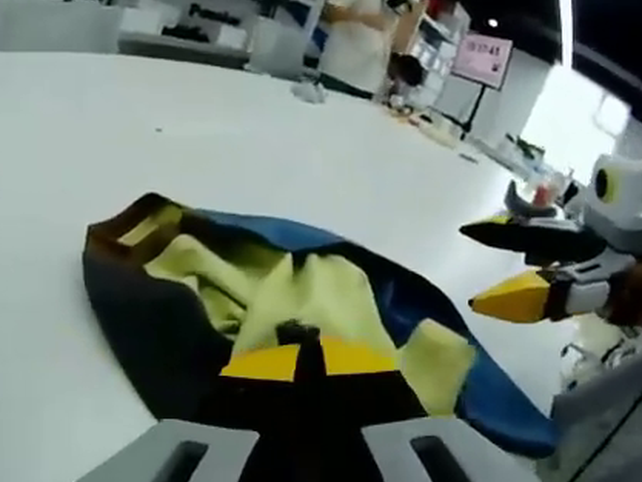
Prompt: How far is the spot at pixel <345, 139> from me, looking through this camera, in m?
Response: 0.731 m

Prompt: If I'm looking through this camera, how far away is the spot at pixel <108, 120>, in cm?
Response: 37.0 cm

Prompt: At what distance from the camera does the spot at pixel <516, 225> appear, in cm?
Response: 25.1 cm

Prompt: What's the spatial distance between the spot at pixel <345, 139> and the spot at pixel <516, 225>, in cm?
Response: 54.2 cm

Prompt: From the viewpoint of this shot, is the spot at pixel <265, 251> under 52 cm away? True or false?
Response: true

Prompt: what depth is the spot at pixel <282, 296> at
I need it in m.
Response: 0.219 m

